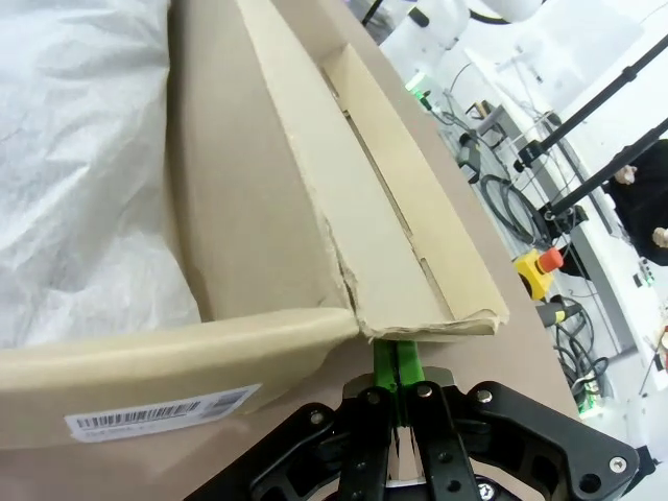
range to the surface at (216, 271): 6.4 inches
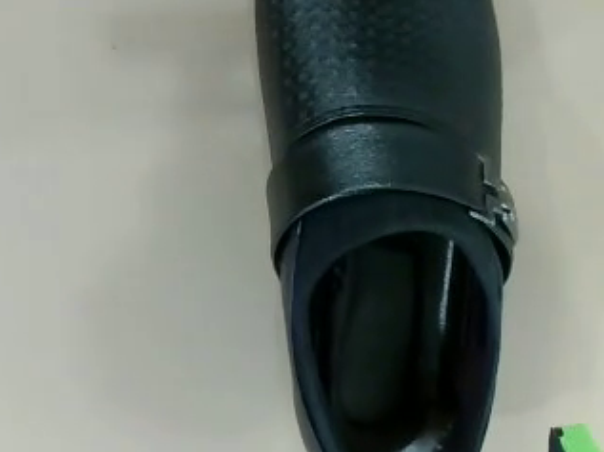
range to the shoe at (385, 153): 7.5 inches
